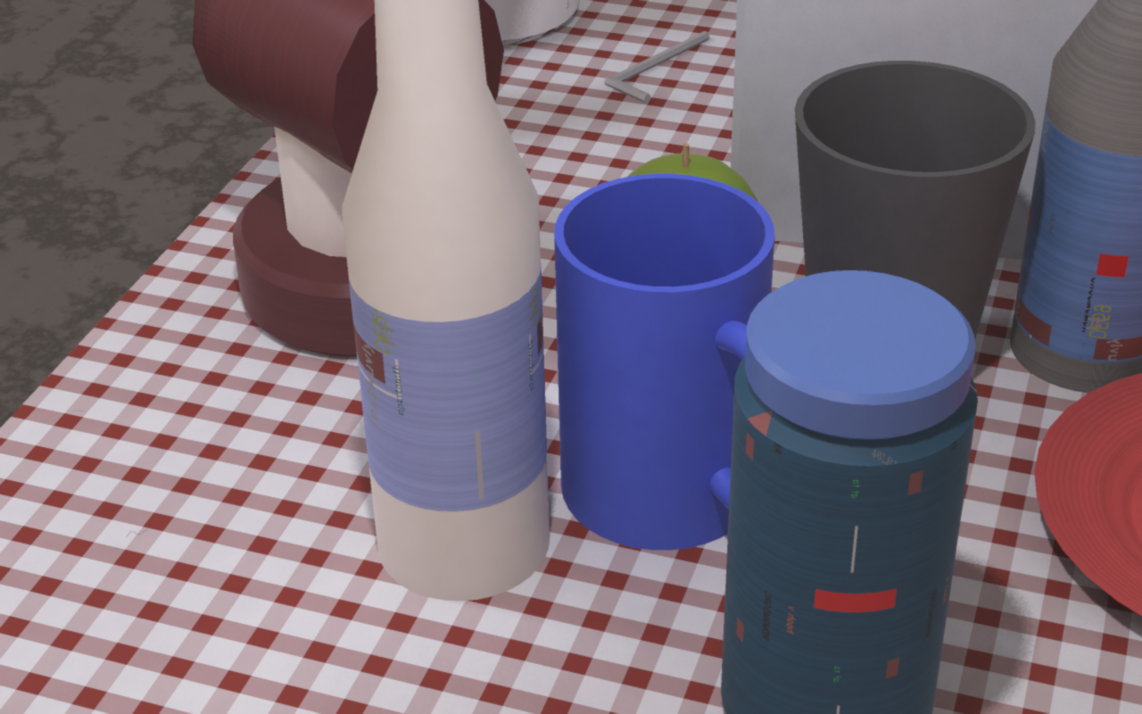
**Question:** Which is closer: the mug at (654, 352), the hex key at (649, 64)? Return JSON.
**Answer:** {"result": "mug"}

**Question:** quick q: pixel (801, 604) farther from cam than pixel (358, 420)? Return JSON.
**Answer:** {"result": false}

**Question:** Which is nearest the camera out of the jar at (845, 496) and pixel (318, 606)? Return JSON.
**Answer:** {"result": "jar at (845, 496)"}

**Question:** How far away from the viewer does pixel (1094, 291) sit (centimetres)? Return JSON.
**Answer:** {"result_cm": 67.7}

**Question:** What depth does the camera see the cup at (911, 208) at (centimetres)? Return JSON.
**Answer:** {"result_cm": 62.8}

**Question:** between pixel (48, 303) and pixel (557, 227) which is further from camera
Return JSON.
**Answer:** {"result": "pixel (48, 303)"}

**Question:** Estimate depth: pixel (1089, 377). (Unit: centimetres) Return JSON.
**Answer:** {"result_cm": 69.9}

